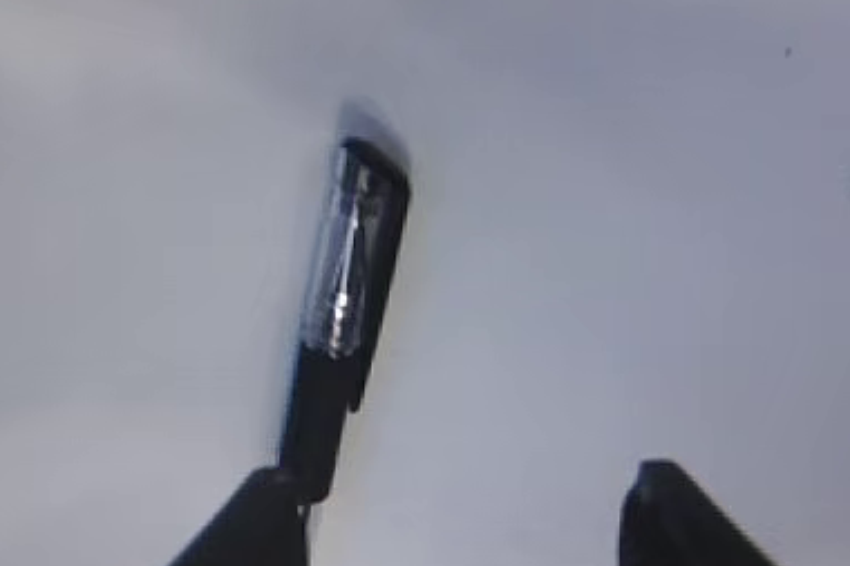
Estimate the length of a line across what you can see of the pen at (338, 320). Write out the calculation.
Physical size ≈ 1.4 cm
Edge pixels: (302, 313), (378, 329)
Apparent size = √((378 - 302)² + (329 - 313)²) = 78 px
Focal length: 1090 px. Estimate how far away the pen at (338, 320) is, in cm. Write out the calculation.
Depth = focal length × physical size / apparent size = 1090 × 1.4 / 78 = 19.6 cm
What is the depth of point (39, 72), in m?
0.175
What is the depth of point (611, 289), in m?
0.199
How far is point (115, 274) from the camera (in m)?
0.188
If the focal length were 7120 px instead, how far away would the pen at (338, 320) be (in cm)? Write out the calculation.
Depth = focal length × physical size / apparent size = 7120 × 1.4 / 78 = 127.8 cm
